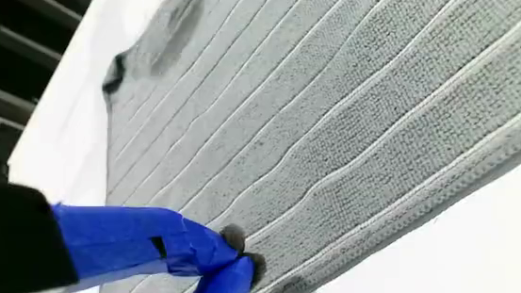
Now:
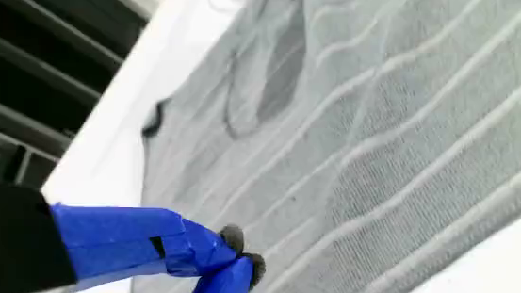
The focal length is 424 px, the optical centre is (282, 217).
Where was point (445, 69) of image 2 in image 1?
out of view
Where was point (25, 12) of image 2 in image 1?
out of view
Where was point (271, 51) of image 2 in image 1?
out of view
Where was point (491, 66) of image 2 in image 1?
out of view
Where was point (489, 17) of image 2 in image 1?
out of view
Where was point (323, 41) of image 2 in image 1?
out of view
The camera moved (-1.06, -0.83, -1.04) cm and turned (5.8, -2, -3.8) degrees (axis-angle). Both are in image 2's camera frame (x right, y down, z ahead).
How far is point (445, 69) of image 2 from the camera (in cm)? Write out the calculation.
Match in image 1: out of view, so can't triangulate
Depth by eye: about 16.1 cm
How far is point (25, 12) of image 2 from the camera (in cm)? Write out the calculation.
Match in image 1: out of view, so can't triangulate
Depth by eye: about 155.7 cm
